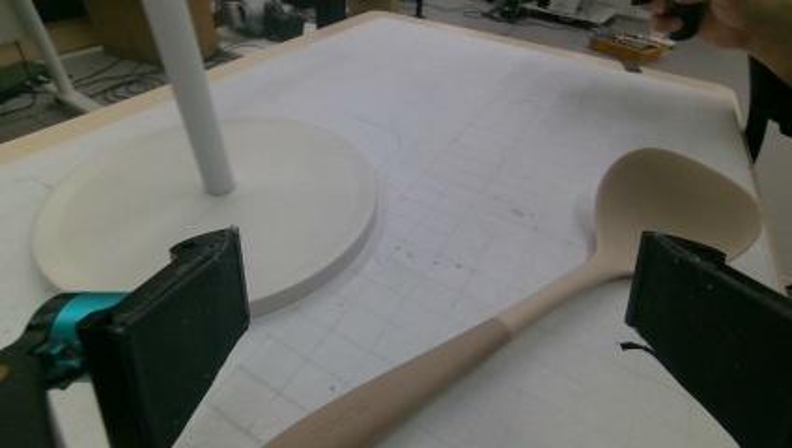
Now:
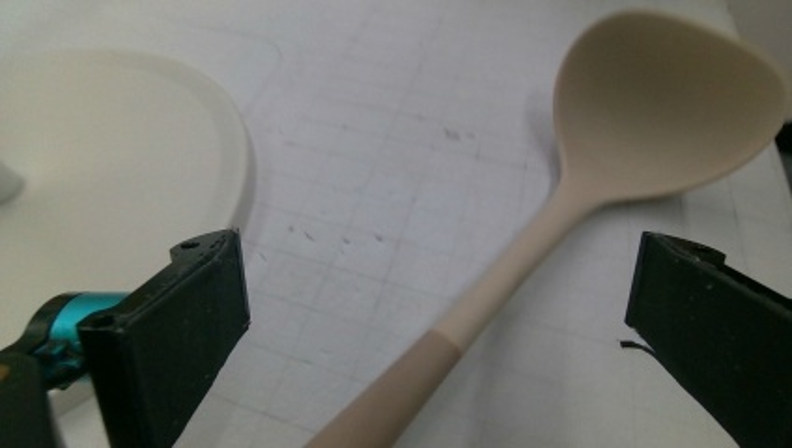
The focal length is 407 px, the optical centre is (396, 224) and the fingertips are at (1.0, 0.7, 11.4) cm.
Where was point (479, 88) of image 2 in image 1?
[541, 186]
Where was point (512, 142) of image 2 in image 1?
[562, 225]
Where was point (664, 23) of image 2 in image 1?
[675, 157]
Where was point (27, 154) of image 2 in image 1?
[238, 170]
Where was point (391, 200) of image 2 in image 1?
[469, 244]
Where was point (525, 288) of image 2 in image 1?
[560, 316]
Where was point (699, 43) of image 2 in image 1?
[701, 173]
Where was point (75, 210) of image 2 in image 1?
[264, 207]
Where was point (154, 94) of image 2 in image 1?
[318, 149]
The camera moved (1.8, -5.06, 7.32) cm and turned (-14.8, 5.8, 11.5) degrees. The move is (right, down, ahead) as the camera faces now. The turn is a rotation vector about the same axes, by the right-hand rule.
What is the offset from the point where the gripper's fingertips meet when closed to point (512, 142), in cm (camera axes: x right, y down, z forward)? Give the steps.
Match in image 1: (562, 225)
Lens distortion: small
Without the rotation = (562, 225) rotated by (14.8, -5.8, -11.5) degrees = (508, 90)
Parallax in y = 90 - 142 = -52 px
Pixels from centre = 90 - 224 = -134 px
Depth = (focal length * move down - pixels from centre * move ahead) / parallax = (407 * (-5.06) - (-134) * 7.32) / (-52) = (-2059.42 - (-980.88)) / (-52) = -1078.54 / (-52) = 20.7 cm
Right of the camera = (x - centre x) * depth / focal length = (512 - 396) * 20.7 / 407 = 5.9 cm
Down from the camera = (y - centre y) * depth / focal length = (142 - 224) * 20.7 / 407 = -4.2 cm
Offset = (right, down, depth) - fingertips = (5.9, -4.2, 20.7) - (1.0, 0.7, 11.4) = (4.9, -4.9, 9.3) cm
Would closing now pinch that exact spot? no
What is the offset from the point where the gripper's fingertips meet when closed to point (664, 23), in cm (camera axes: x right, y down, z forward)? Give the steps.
Match in image 1: (675, 157)
Lens distortion: small
Without the rotation = (675, 157) rotated by (14.8, -5.8, -11.5) degrees = (612, -4)
Parallax in x = 612 - 664 = -52 px
Pixels from centre = 612 - 396 = 216 px
Depth = (focal length * move right - pixels from centre * move ahead) / parallax = (407 * 1.8 - 216 * 7.32) / (-52) = (732.6 - 1581.12) / (-52) = -848.52 / (-52) = 16.3 cm
Right of the camera = (x - centre x) * depth / focal length = (664 - 396) * 16.3 / 407 = 10.7 cm
Down from the camera = (y - centre y) * depth / focal length = (23 - 224) * 16.3 / 407 = -8.0 cm
Offset = (right, down, depth) - fingertips = (10.7, -8.0, 16.3) - (1.0, 0.7, 11.4) = (9.7, -8.7, 4.9) cm
Would closing now pinch that exact spot? no
